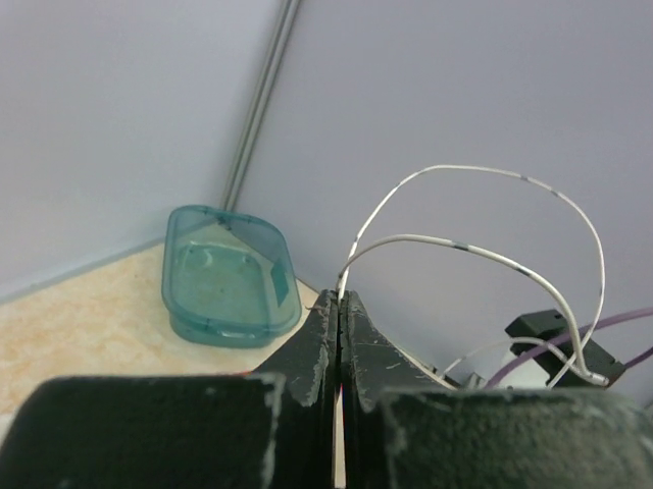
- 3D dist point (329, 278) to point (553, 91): 62.6 cm.
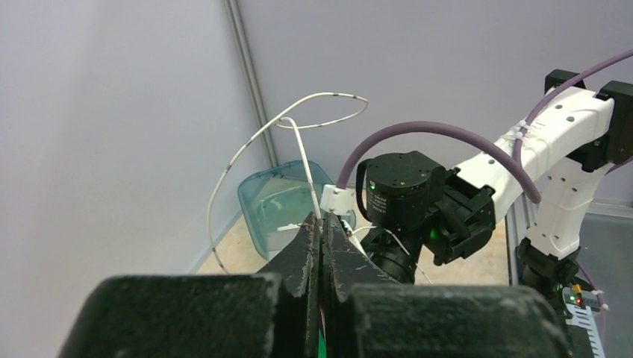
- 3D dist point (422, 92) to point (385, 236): 60.6 cm.
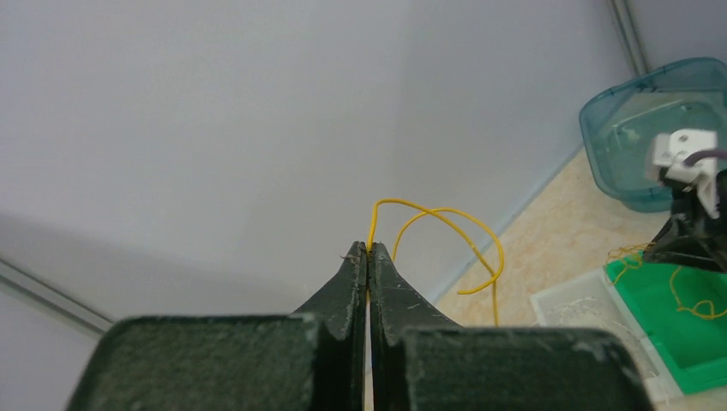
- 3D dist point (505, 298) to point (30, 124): 84.0 cm.
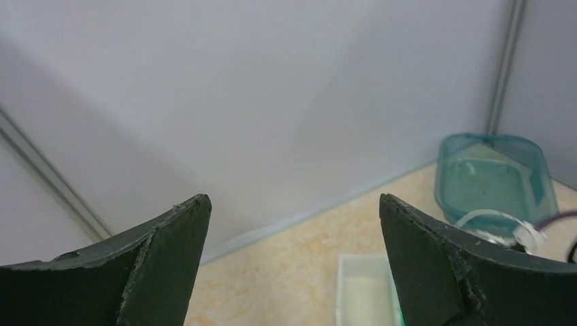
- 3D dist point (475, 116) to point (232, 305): 93.9 cm.
